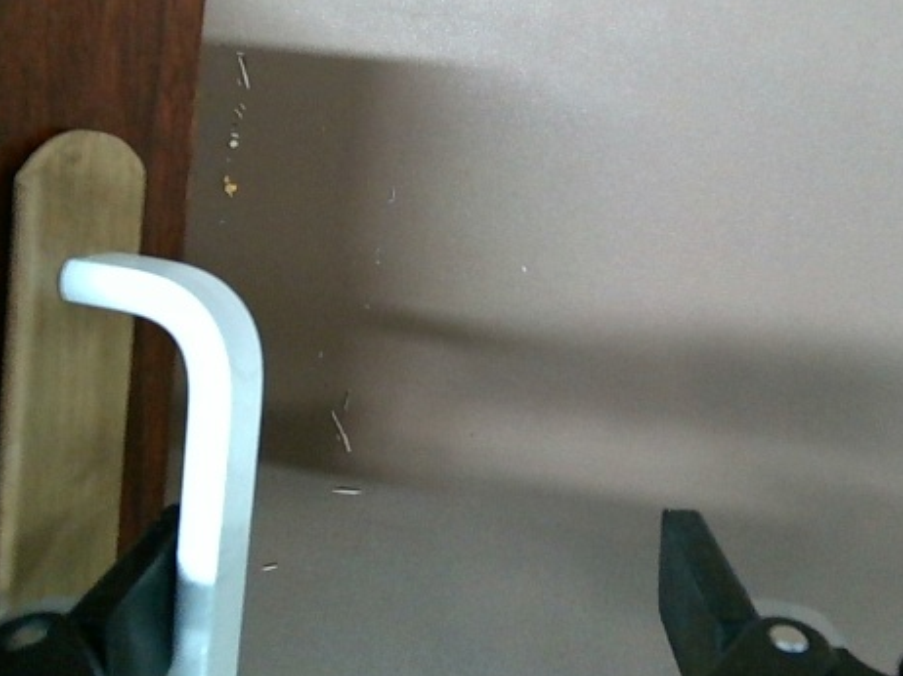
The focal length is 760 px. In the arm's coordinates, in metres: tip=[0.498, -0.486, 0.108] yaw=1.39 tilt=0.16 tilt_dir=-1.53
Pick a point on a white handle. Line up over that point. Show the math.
White handle: pixel (204, 317)
Spot straight below the gripper: (509, 367)
Gap right in the picture ≈ -0.029 m
Gap up in the picture ≈ 0.055 m
Picture right, in the arm's axes = (cos(yaw), sin(yaw)) = (cos(1.39), sin(1.39)) = (0.180, 0.984)
Picture up, in the arm's axes = (-sin(yaw), cos(yaw)) = (-0.984, 0.180)
Move = gap right * picture right + gap up * picture up = -0.029 * (0.180, 0.984) + 0.055 * (-0.984, 0.180) = (-0.059, -0.019) m
Goal = tip + move = (0.498, -0.486) + (-0.059, -0.019) = (0.439, -0.505) m
Length of the move = sqrt((-0.059)^2 + (-0.019)^2) = 0.062 m
Lined up already (within 0.02 m)? 0.062 >= 0.02, so no
